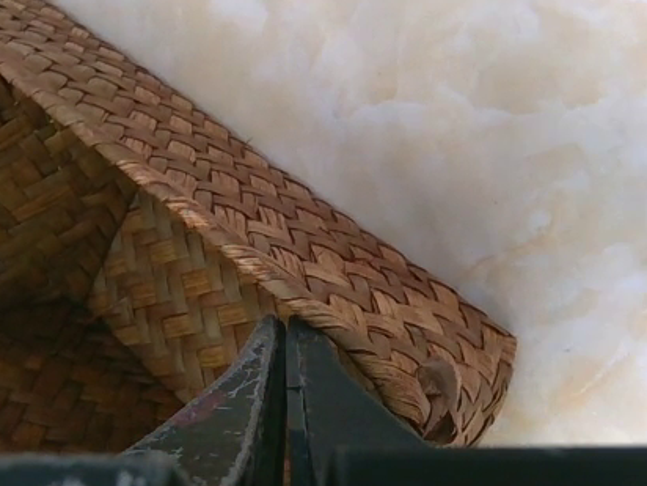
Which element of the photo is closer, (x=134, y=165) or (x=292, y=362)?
(x=292, y=362)

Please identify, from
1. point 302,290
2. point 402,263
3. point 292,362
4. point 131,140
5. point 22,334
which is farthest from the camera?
point 22,334

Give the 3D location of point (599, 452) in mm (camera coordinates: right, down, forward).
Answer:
(14, 11, 35)

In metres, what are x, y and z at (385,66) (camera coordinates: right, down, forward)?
(0.019, -0.054, 0.207)

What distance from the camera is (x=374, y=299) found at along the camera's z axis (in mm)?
160

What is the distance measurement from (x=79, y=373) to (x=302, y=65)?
125mm

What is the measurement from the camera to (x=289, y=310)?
14.0 centimetres

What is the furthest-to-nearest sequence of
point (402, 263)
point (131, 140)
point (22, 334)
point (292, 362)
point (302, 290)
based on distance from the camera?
1. point (22, 334)
2. point (402, 263)
3. point (131, 140)
4. point (302, 290)
5. point (292, 362)

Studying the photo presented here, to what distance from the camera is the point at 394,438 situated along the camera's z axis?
3.27 inches

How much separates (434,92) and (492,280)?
57 millimetres

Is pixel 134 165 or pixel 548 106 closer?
pixel 134 165

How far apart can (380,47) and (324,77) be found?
21 millimetres

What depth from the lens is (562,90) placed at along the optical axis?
0.183 meters

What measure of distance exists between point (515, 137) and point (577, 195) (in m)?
0.023

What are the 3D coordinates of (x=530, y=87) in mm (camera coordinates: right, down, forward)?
(57, -43, 187)

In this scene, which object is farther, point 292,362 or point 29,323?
point 29,323

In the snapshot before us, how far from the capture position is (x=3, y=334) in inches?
8.61

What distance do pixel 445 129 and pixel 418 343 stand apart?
73mm

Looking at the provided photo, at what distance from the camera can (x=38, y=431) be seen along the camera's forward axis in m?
0.193

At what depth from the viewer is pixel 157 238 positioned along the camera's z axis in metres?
0.240

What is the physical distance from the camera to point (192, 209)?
0.499 ft

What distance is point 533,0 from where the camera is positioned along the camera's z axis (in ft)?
0.609

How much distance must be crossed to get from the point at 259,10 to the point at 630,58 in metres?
0.118
